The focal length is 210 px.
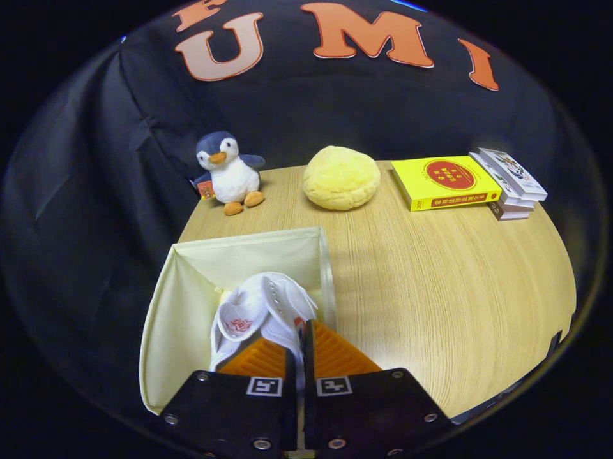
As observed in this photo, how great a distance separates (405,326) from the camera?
268 mm

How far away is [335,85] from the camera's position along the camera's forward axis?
1.495 feet

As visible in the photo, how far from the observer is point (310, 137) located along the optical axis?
611 millimetres

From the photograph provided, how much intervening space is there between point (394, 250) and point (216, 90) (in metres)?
0.732

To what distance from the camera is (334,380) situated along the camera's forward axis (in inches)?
2.57

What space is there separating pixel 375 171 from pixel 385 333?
35.3cm

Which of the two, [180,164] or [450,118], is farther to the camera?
[180,164]

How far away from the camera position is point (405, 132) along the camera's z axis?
1.758 ft

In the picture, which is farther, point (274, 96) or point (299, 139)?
point (299, 139)

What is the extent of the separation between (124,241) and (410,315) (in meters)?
0.917

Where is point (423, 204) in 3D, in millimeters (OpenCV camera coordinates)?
(254, -65, 403)

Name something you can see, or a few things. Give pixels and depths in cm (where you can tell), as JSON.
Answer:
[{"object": "penguin plush toy", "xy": [227, 172], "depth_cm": 45.2}, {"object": "yellow book", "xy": [446, 182], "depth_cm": 40.8}, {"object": "open cream storage box", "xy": [184, 299], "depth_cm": 24.1}, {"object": "white shoe", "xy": [257, 312]}, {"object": "round yellow cushion", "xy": [341, 177], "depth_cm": 38.8}]

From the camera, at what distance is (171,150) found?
66.0cm

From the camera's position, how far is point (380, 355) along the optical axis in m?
0.246

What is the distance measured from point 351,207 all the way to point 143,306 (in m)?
0.869

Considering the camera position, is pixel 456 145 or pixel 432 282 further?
pixel 456 145

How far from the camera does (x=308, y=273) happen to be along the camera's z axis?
27.3 cm

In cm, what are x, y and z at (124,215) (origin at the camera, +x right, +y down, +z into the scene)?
(-70.1, -7.5, 58.6)
